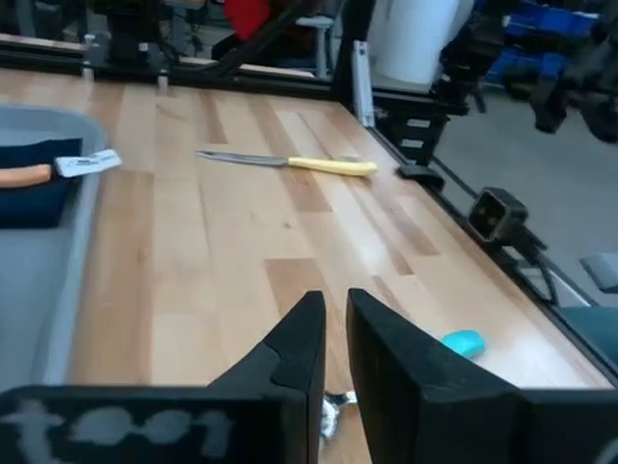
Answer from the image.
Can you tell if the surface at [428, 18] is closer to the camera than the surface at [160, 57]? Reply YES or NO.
NO
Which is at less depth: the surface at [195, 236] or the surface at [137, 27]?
the surface at [195, 236]
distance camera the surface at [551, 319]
36.2 cm
